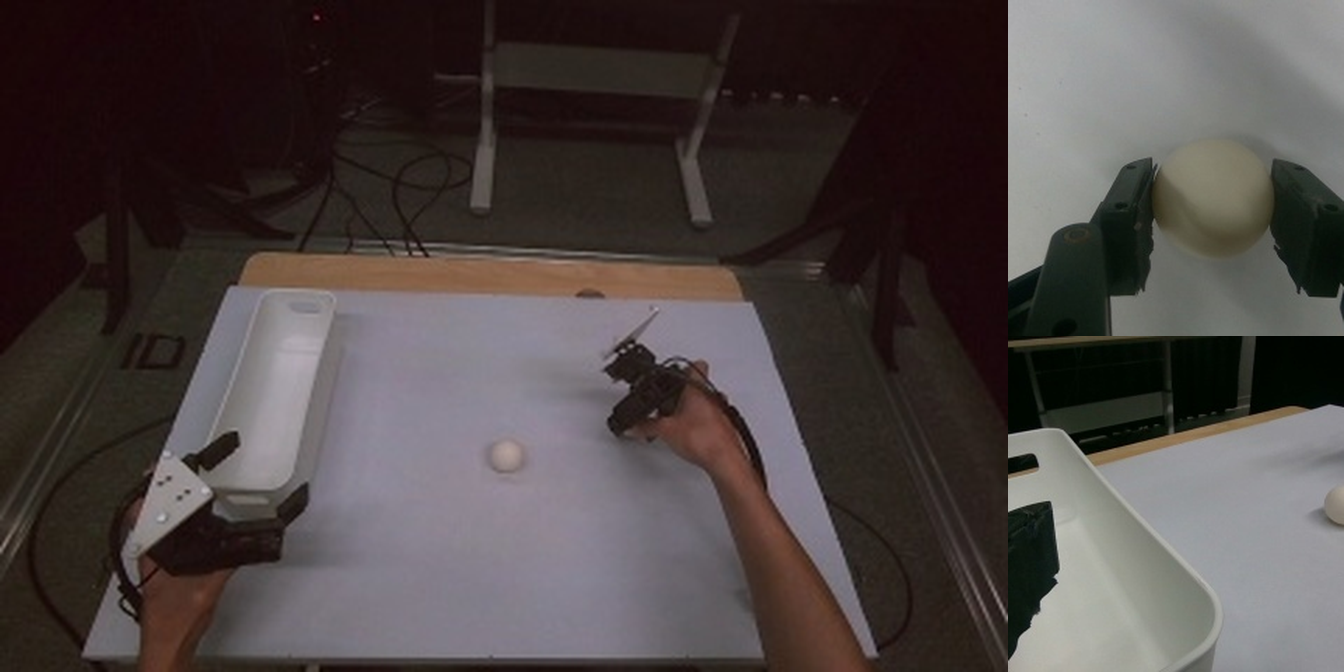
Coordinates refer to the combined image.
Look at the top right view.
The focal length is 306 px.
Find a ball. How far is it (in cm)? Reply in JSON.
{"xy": [1211, 196], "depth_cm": 7.7}
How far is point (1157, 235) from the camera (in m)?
0.126
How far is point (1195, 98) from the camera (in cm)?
12.3
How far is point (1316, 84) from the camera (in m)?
0.125
